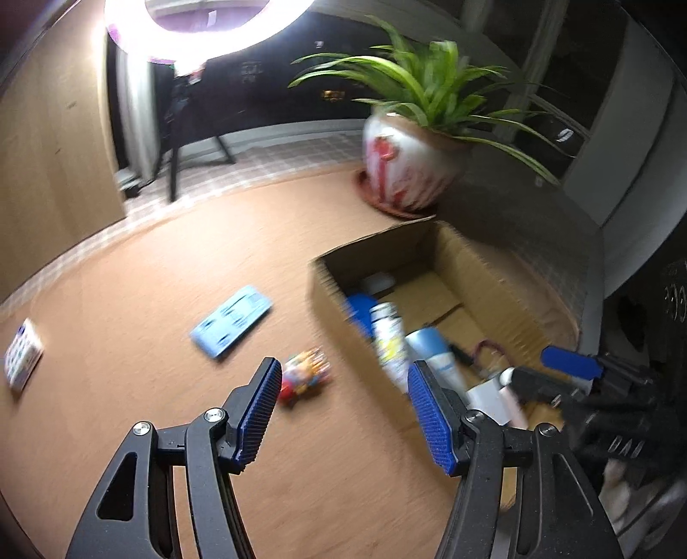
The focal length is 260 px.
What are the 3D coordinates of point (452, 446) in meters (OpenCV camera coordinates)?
(0.032, 0.046, 0.066)

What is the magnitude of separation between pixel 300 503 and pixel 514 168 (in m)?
1.193

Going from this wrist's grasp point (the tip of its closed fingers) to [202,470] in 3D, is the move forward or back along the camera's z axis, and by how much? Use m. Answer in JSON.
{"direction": "back", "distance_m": 0.081}

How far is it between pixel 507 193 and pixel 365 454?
730 millimetres

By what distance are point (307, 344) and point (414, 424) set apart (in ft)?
0.393

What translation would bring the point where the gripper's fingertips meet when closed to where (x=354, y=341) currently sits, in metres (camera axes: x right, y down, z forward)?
(0.007, 0.002, 0.069)

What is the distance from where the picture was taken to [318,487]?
166mm

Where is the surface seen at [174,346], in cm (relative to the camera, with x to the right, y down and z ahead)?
(-16.1, 5.0, 20.9)

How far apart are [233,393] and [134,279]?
0.259m

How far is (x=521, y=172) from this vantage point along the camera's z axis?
2.721ft

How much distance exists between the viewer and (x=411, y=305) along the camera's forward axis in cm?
28.1

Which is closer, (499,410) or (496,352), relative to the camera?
(499,410)

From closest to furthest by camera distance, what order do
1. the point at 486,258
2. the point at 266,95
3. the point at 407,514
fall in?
1. the point at 407,514
2. the point at 486,258
3. the point at 266,95

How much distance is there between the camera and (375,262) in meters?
0.277

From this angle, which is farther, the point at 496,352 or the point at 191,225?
the point at 191,225

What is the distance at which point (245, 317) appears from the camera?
237 millimetres

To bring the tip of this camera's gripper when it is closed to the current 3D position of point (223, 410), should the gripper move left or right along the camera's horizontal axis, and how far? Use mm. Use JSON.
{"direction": "left", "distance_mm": 40}

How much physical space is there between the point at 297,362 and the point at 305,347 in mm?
29

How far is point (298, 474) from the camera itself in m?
0.170

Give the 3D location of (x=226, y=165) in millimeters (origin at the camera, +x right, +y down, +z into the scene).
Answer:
(-216, -234, 408)

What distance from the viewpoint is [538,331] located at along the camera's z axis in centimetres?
22.6

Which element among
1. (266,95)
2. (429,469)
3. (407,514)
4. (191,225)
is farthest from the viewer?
(266,95)

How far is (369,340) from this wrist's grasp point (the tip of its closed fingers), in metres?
0.052

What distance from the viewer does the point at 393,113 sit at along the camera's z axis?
0.273 meters

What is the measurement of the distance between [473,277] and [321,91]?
1.807ft

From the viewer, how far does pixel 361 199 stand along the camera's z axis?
1.310ft

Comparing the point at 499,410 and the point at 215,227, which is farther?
the point at 215,227
